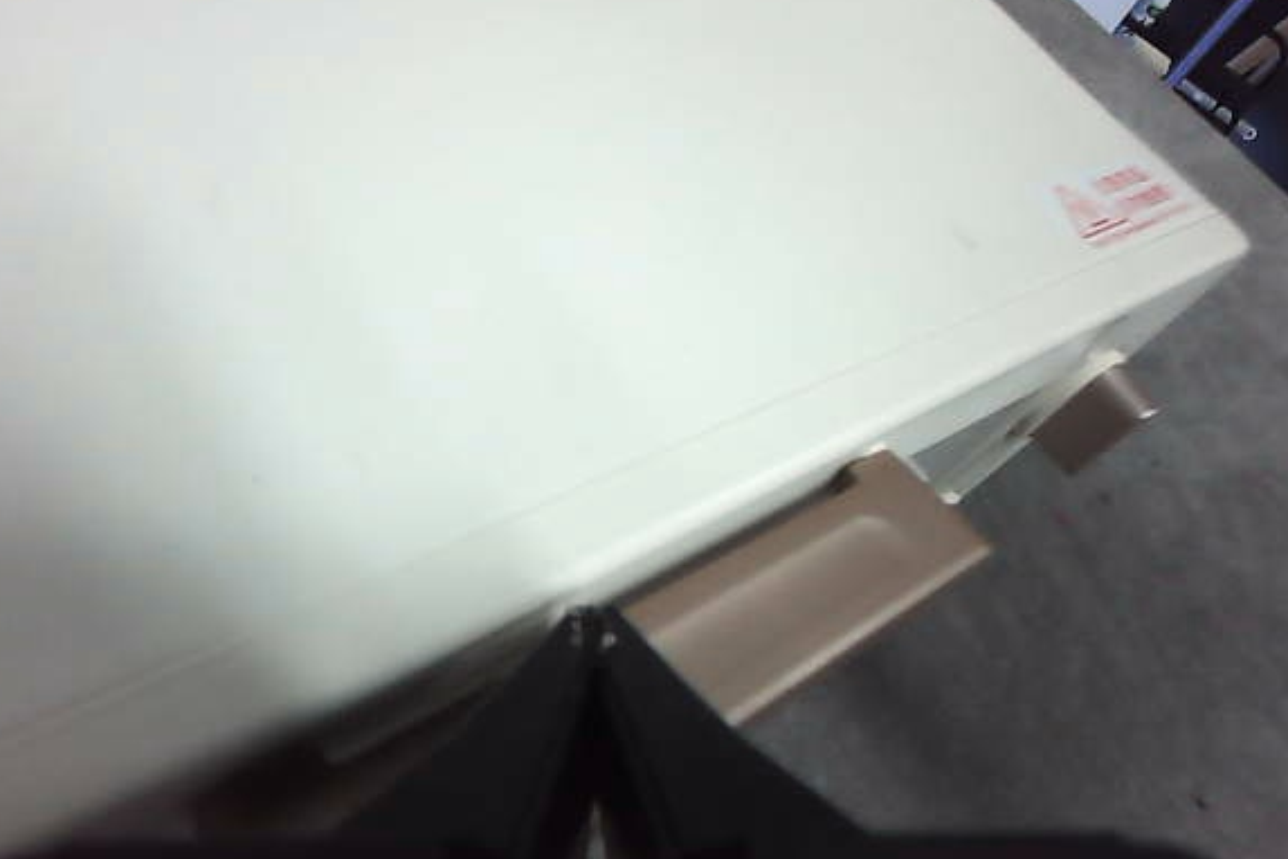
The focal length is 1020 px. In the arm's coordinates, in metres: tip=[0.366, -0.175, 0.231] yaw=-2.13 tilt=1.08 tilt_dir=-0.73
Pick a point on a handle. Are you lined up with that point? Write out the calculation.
Handle: at (812, 581)
Going straight down, the gripper lands at: (573, 721)
Error right in the picture ~ 0.043 m
Error up in the picture ~ 0.034 m
Picture right, in the arm's axes = (cos(yaw), sin(yaw)) = (cos(-2.13), sin(-2.13)) = (-0.531, -0.848)
Picture up, in the arm's axes = (-sin(yaw), cos(yaw)) = (0.848, -0.531)
Move = error right * picture right + error up * picture up = 0.043 * (-0.531, -0.848) + 0.034 * (0.848, -0.531) = (0.006, -0.055) m
Target = tip + move = (0.366, -0.175) + (0.006, -0.055) = (0.372, -0.230) m
Length of the move = sqrt(0.006**2 + (-0.055)**2) = 0.055 m
Lined up (within 0.02 m)? 0.055 >= 0.02, so no
